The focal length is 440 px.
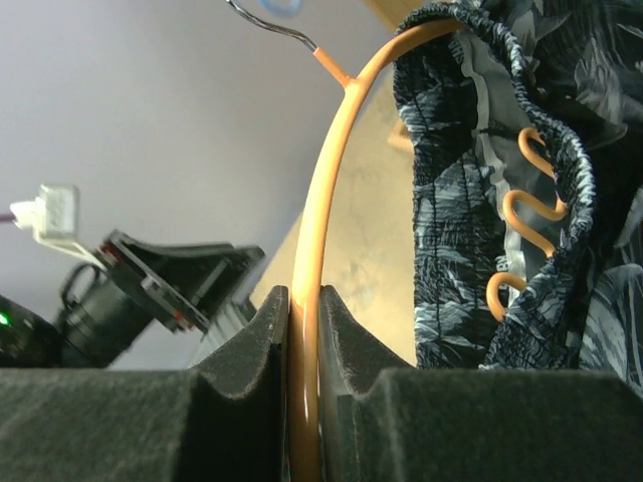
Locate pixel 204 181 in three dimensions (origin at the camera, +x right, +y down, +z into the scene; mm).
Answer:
(-190, -97, 704)

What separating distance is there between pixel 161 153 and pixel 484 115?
1.750 feet

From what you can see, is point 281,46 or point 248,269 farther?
point 281,46

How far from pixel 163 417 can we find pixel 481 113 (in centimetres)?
24.2

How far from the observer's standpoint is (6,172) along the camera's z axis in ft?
1.834

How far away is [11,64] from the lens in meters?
0.520

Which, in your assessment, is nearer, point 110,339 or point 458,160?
point 458,160

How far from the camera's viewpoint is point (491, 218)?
229mm

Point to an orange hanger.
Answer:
[313, 231]

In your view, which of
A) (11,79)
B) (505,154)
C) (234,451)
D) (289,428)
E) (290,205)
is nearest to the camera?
(234,451)

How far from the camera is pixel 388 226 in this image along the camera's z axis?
0.617 m

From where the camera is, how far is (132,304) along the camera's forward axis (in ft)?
1.116

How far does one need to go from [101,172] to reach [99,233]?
96 millimetres

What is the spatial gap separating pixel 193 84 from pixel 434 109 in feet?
1.618

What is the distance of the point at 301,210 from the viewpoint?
81.4cm

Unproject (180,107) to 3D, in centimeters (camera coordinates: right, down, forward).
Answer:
(-20.9, -19.6, 64.0)

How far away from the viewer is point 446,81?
0.243 metres

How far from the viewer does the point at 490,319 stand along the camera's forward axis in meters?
0.216
